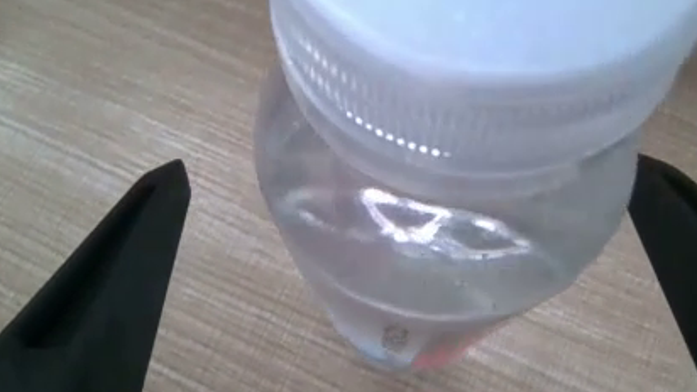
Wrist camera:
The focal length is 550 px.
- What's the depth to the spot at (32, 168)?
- 256 millimeters
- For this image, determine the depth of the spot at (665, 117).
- 255 millimeters
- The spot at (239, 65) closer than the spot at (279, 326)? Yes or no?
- no
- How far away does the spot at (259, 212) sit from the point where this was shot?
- 242 millimeters
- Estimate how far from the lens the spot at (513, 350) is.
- 217 millimeters
